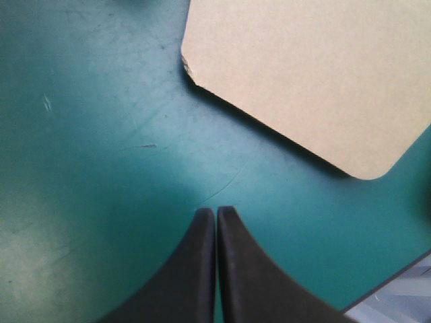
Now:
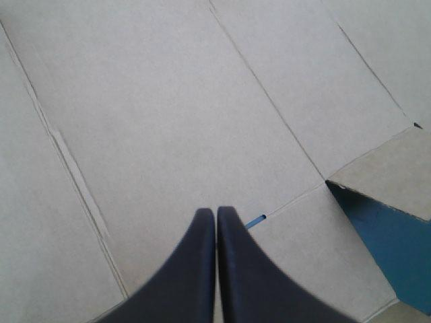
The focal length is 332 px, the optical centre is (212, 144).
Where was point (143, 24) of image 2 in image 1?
out of view
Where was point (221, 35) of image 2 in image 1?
out of view
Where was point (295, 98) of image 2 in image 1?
out of view
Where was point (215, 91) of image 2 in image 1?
out of view
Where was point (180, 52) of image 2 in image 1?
out of view
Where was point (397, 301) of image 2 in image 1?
out of view
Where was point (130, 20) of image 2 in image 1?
out of view
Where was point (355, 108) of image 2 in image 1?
out of view
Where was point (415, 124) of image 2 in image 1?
out of view
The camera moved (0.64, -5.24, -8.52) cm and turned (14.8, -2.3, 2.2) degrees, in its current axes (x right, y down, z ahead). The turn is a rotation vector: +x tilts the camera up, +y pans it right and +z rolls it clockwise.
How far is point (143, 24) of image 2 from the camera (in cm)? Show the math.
Match in image 1: out of view, so can't triangulate
Estimated depth ≈ 31.2 cm
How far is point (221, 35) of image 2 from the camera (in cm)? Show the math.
Match in image 1: out of view, so can't triangulate
Estimated depth ≈ 31.8 cm
